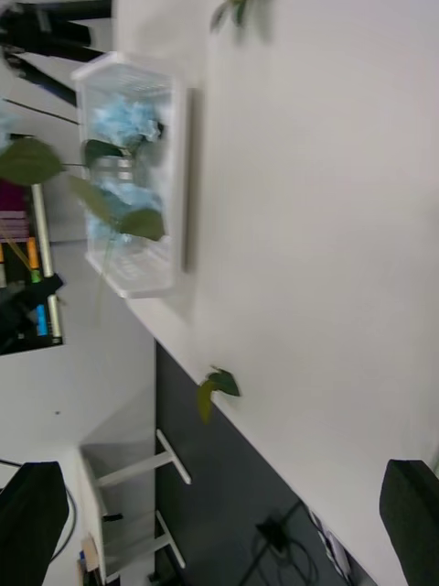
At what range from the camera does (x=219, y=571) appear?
252.6 centimetres

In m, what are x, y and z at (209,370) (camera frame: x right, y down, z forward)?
(-0.009, 0.136, 0.643)

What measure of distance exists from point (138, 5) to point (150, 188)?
33.1 centimetres

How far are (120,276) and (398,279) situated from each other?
50.8cm

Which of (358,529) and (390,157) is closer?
(390,157)

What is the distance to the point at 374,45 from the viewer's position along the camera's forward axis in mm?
299

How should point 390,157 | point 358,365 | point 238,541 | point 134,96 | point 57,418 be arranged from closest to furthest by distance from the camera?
point 390,157 < point 358,365 < point 134,96 < point 238,541 < point 57,418

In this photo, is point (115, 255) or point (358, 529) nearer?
point (358, 529)

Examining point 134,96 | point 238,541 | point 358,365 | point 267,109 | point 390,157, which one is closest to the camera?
point 390,157

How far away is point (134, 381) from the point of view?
2890 mm

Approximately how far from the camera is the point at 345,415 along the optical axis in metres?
0.390

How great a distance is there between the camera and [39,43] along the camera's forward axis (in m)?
0.849

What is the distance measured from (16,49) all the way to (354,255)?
975mm

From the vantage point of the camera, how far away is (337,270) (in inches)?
14.55

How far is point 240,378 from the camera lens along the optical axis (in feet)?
1.835

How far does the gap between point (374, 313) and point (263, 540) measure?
6.901 ft

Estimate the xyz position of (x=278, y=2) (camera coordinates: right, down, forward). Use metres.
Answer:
(0.068, -0.312, 0.380)

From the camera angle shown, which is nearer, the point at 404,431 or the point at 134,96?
the point at 404,431

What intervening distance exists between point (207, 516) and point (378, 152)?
2.847 meters

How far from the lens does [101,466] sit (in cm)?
296.8

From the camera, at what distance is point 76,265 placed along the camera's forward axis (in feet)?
7.600

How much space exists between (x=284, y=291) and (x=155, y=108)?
1.386 feet

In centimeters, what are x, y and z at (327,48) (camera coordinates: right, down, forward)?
(10.7, -23.4, 33.8)
